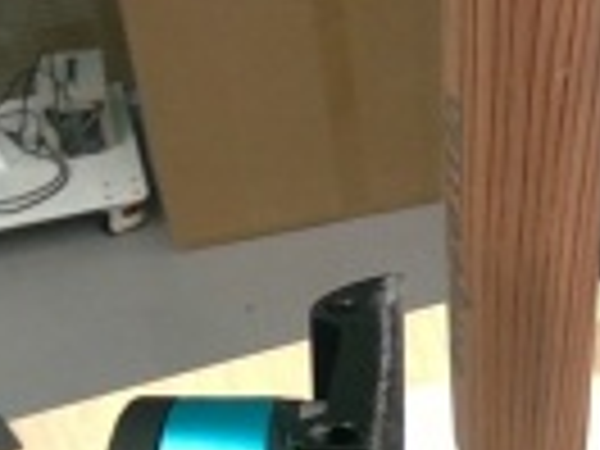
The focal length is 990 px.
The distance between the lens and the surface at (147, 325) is one hundred eighty-four centimetres.
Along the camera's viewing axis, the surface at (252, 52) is one hundred eighty-nine centimetres out.
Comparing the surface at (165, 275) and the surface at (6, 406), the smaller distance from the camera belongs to the surface at (6, 406).
